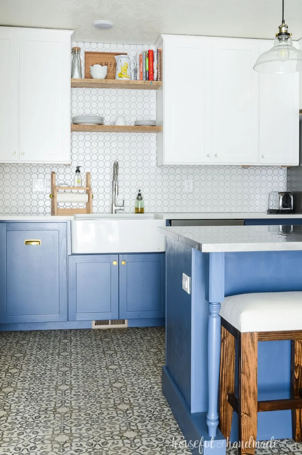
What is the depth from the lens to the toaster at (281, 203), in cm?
431.6
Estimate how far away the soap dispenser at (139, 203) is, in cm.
419.9
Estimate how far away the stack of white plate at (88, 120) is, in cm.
399.6
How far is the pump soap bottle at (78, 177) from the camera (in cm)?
414.8
